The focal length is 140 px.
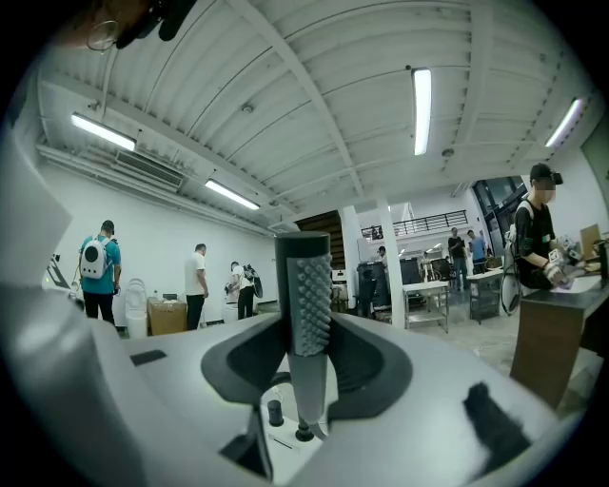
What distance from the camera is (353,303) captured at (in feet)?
9.645

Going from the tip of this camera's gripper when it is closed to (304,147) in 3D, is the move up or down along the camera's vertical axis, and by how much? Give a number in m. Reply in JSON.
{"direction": "up", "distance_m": 1.518}

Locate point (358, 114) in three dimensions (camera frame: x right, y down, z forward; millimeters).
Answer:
(647, -1633, 1402)

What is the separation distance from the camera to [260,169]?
7.726ft

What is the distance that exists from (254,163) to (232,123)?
0.793 metres

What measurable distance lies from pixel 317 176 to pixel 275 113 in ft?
4.647

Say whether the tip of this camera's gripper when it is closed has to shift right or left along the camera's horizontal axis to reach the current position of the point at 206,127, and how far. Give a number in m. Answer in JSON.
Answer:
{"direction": "left", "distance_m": 1.339}

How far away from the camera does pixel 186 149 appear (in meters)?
1.457

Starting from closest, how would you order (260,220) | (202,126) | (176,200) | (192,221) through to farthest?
1. (202,126)
2. (176,200)
3. (192,221)
4. (260,220)

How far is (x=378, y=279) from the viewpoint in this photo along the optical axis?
2759mm

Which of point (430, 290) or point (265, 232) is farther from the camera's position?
point (265, 232)

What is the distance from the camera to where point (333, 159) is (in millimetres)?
2205

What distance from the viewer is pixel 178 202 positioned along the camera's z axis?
2.301 meters

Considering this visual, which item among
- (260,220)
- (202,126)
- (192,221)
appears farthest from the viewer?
(260,220)

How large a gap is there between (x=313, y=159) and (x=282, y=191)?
1.126m

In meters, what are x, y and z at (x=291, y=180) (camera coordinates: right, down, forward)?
(-0.309, -1.261, 2.723)

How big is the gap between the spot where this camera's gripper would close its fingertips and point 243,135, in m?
2.360

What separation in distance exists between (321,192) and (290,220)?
1.193 m

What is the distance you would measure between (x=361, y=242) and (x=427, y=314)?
2.928 meters

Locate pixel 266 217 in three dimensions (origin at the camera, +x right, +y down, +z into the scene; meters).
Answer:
(-1.229, -0.795, 4.263)

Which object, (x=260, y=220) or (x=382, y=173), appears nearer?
(x=382, y=173)

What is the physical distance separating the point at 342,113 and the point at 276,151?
1106 millimetres

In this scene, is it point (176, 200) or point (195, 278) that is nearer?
point (195, 278)

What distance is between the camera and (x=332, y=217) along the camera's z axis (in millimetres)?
3957

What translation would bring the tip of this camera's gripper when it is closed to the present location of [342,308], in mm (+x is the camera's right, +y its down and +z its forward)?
(700, 1246, 2563)

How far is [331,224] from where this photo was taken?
408.8 cm

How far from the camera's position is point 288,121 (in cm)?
151.2
